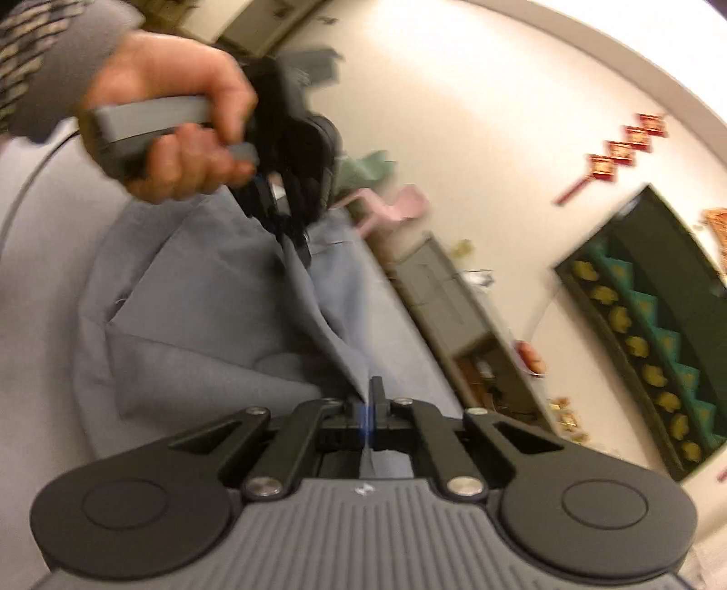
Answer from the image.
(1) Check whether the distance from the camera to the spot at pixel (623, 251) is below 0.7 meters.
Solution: nope
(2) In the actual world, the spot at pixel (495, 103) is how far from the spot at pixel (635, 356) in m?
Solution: My estimate is 1.92 meters.
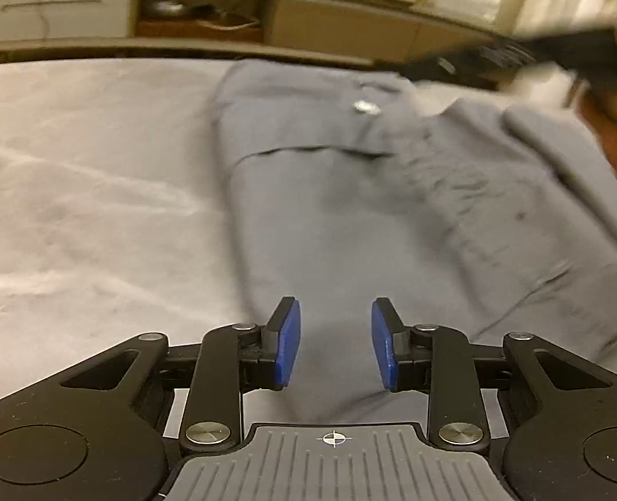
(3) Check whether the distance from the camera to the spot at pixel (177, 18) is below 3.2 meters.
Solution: yep
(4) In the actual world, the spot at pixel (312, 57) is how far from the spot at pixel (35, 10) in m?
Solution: My estimate is 1.09 meters.
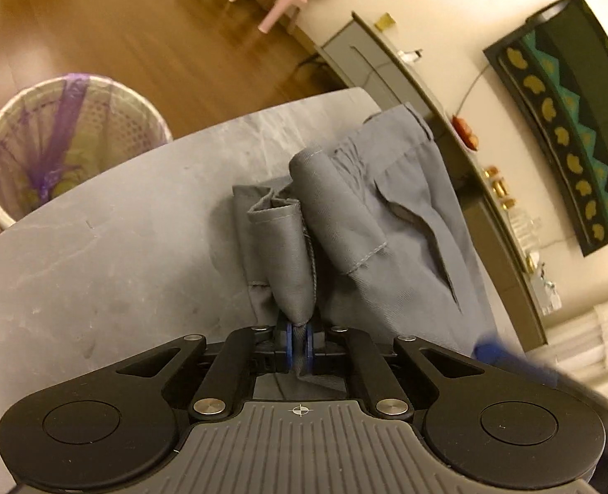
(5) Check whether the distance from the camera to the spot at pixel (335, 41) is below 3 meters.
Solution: yep
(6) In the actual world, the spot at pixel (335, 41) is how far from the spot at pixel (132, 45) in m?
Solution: My estimate is 1.03 meters.
